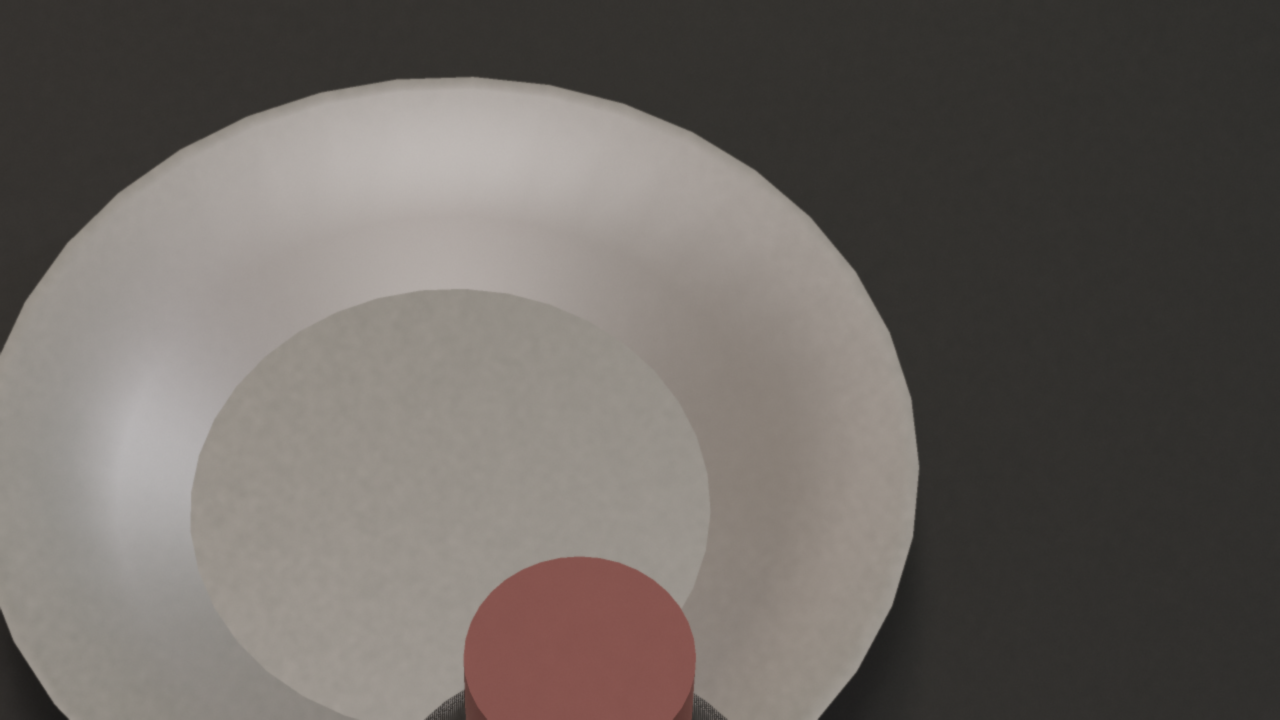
Q: Camera distance of pixel (447, 542)?
A: 71.0 centimeters
Q: Please tell me the depth of the plate at (442, 411) as seen from the camera.
A: 72.5 centimeters
Q: Need depth of pixel (699, 643) from the camera.
A: 69.5 centimeters
Q: Estimate, in the real 3D scene, the distance from pixel (573, 376) to the plate at (442, 411).
A: 2.6 centimeters
